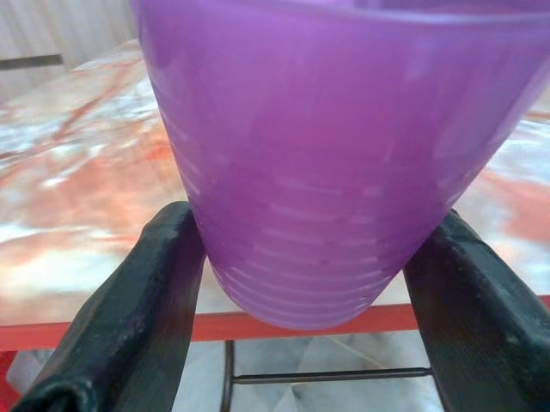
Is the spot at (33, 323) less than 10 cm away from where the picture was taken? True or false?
False.
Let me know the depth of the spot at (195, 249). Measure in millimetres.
82 mm, roughly.
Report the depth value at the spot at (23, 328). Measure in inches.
Looks like 6.5 in.
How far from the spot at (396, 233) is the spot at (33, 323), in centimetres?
16.5 cm or so.
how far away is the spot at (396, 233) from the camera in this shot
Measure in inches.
I'd say 2.5 in.
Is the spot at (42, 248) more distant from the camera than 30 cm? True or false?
False.
